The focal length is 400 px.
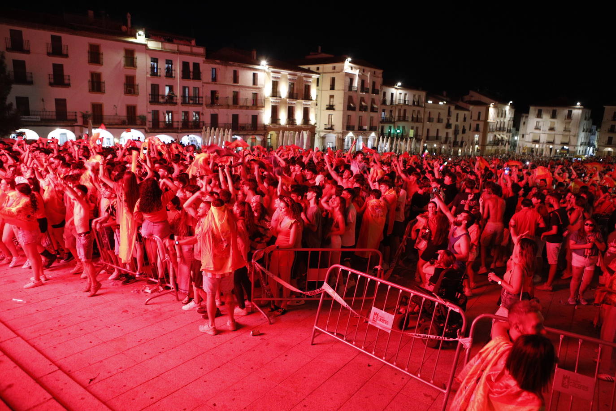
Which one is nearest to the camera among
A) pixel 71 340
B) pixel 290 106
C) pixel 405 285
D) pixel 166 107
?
pixel 71 340

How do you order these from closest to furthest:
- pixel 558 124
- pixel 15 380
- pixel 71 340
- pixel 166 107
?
1. pixel 15 380
2. pixel 71 340
3. pixel 166 107
4. pixel 558 124

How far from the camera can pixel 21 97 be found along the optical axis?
3297 cm

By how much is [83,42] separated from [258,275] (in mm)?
37933

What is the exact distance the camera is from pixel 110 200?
673 centimetres

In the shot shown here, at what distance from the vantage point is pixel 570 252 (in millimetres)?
7930

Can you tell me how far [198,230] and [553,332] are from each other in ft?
12.8

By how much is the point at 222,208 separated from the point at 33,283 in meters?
3.89

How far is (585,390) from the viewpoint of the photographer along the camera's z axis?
3.20 meters

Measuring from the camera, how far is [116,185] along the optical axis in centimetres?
654

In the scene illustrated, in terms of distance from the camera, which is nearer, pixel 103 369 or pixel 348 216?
pixel 103 369

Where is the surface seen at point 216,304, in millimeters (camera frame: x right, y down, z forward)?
(-1363, 1470, 6004)

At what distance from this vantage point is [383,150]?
118 ft

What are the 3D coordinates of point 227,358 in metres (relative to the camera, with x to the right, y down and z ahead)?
(-0.92, 1.76, 4.66)

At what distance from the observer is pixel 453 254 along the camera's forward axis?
541 centimetres

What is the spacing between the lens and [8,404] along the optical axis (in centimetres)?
373

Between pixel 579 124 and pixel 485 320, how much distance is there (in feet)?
271

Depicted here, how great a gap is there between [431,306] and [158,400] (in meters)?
3.36

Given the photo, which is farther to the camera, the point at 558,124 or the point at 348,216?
the point at 558,124

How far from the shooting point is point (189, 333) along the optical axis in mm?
5203

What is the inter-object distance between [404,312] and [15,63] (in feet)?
128

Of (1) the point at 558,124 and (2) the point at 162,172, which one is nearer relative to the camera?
(2) the point at 162,172

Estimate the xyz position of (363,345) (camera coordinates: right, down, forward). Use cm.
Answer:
(66, 165, 477)
